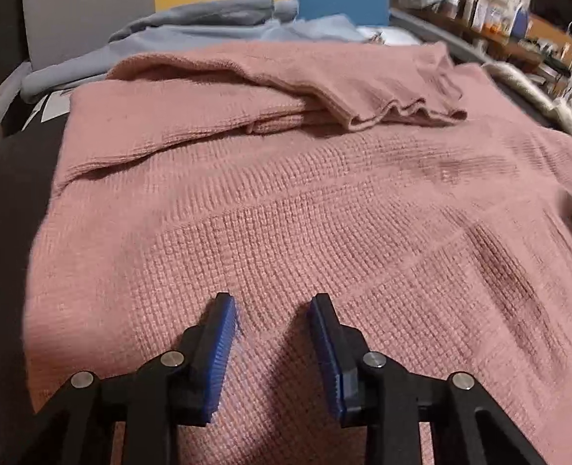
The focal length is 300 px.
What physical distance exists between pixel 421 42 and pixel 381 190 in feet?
2.888

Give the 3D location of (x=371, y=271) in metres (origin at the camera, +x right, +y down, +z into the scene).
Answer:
(0.042, 0.019, 0.143)

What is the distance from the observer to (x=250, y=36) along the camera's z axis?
0.588 m

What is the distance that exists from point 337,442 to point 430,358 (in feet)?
0.177

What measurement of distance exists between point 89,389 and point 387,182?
0.588ft

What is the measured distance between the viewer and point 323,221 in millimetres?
157

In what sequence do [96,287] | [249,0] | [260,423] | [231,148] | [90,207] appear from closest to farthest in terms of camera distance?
[260,423], [96,287], [90,207], [231,148], [249,0]

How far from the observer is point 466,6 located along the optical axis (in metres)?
0.867

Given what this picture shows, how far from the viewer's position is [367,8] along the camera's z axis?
75.6 centimetres

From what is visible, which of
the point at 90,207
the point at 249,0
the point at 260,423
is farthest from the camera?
the point at 249,0

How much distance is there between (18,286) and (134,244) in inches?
4.05

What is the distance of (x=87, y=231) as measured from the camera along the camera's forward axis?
14.3 cm

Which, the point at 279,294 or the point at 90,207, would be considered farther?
the point at 90,207

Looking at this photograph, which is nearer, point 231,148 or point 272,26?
point 231,148

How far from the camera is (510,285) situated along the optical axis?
0.452 ft

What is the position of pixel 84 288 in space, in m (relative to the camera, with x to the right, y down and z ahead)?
(-0.097, 0.028, 0.122)

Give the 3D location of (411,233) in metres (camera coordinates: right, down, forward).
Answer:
(0.069, 0.001, 0.158)

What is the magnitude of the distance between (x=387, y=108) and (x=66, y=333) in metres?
0.242

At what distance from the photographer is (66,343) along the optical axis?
103mm

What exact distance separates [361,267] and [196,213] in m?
0.085

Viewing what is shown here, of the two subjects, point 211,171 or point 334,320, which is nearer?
point 334,320

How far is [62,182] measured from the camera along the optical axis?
0.502 ft

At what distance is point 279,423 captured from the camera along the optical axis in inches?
3.78
